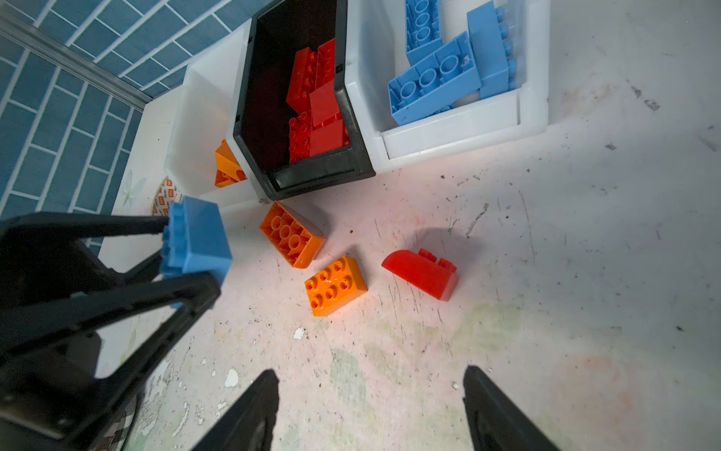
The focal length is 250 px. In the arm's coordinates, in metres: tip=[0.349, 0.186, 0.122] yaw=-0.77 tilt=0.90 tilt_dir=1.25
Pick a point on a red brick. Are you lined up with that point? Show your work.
Red brick: at (423, 273)
Going straight down, the gripper lands at: (437, 351)
Error right in the picture ~ 0.003 m
Error up in the picture ~ 0.049 m
Picture right, in the arm's axes = (cos(yaw), sin(yaw)) = (cos(-0.77), sin(-0.77)) = (0.718, -0.696)
Picture up, in the arm's axes = (-sin(yaw), cos(yaw)) = (0.696, 0.718)
Move = error right * picture right + error up * picture up = 0.003 * (0.718, -0.696) + 0.049 * (0.696, 0.718) = (0.036, 0.033) m
New position = tip + move = (0.349, 0.186) + (0.036, 0.033) = (0.385, 0.219) m
Distance to move = sqrt(0.036**2 + 0.033**2) = 0.049 m
Lined up (within 0.02 m)? 0.049 >= 0.02, so no
